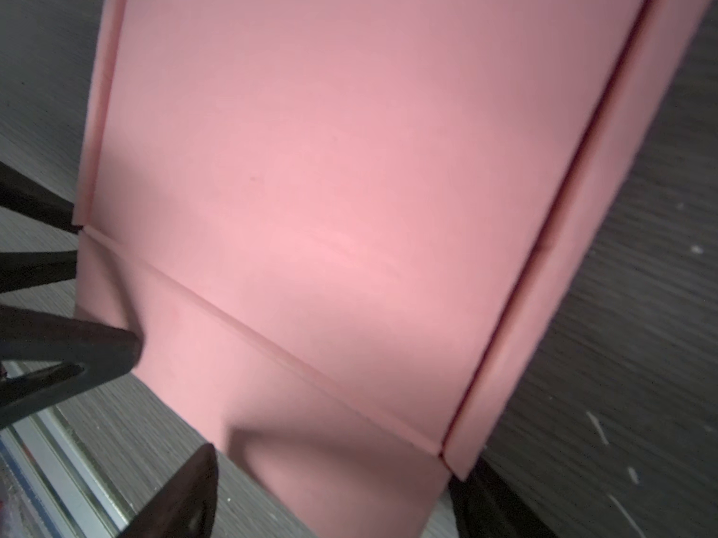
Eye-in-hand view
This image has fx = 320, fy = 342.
distant one of pixel 408,227, pixel 14,107:
pixel 14,107
distance between pixel 408,227 and pixel 17,482:
0.329 meters
line length pixel 14,107 to pixel 703,144:
0.358 meters
distance camera to pixel 700,503:
0.088 meters
pixel 700,503 ↔ pixel 685,430 distance:
0.017 meters
